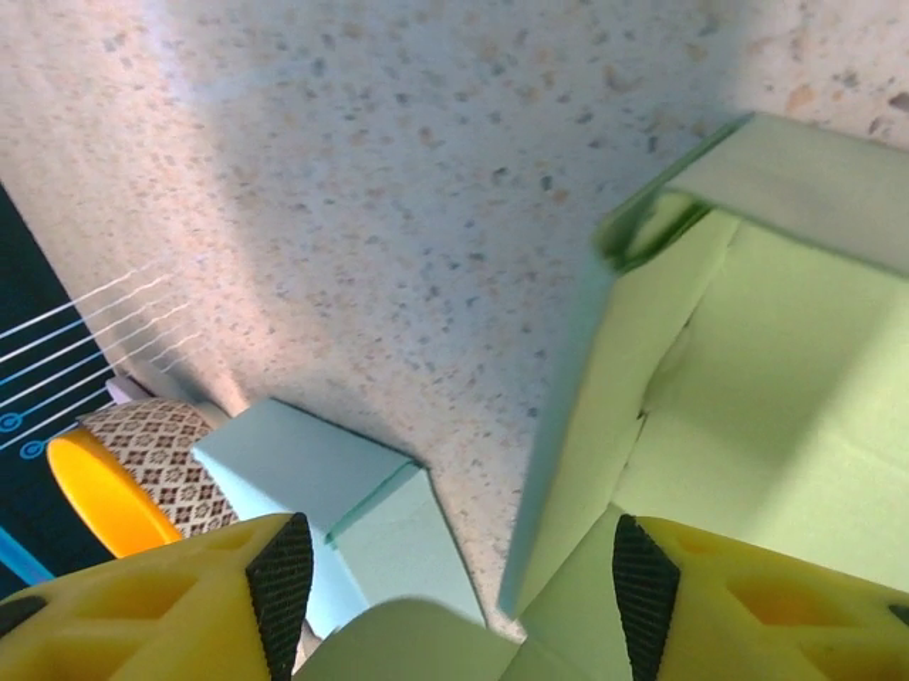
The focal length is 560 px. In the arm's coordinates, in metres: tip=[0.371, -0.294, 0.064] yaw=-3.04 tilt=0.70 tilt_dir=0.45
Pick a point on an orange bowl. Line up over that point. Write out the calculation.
Orange bowl: pixel (101, 498)
Going straight down, the gripper lands at: (602, 380)
Error right in the image ≈ -0.252 m
Error up in the image ≈ -0.189 m
Image right, in the arm's axes = (cos(yaw), sin(yaw)) = (cos(-3.04), sin(-3.04)) = (-0.995, -0.101)
Image up, in the arm's axes = (-sin(yaw), cos(yaw)) = (0.101, -0.995)
Move = error right * image right + error up * image up = -0.252 * (-0.995, -0.101) + (-0.189) * (0.101, -0.995) = (0.232, 0.214) m
Goal = tip + move = (0.371, -0.294) + (0.232, 0.214) = (0.603, -0.080) m
Length of the move = sqrt(0.232^2 + 0.214^2) = 0.316 m
Already lined up (within 0.02 m)? 0.316 >= 0.02, so no
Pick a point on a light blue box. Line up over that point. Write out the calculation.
Light blue box: pixel (320, 474)
Going straight down, the gripper lands at: (602, 380)
Error right in the image ≈ -0.088 m
Error up in the image ≈ -0.083 m
Image right, in the arm's axes = (cos(yaw), sin(yaw)) = (cos(-3.04), sin(-3.04)) = (-0.995, -0.101)
Image up, in the arm's axes = (-sin(yaw), cos(yaw)) = (0.101, -0.995)
Move = error right * image right + error up * image up = -0.088 * (-0.995, -0.101) + (-0.083) * (0.101, -0.995) = (0.079, 0.091) m
Goal = tip + move = (0.371, -0.294) + (0.079, 0.091) = (0.450, -0.203) m
Length of the move = sqrt(0.079^2 + 0.091^2) = 0.121 m
Already lined up (within 0.02 m)? 0.121 >= 0.02, so no
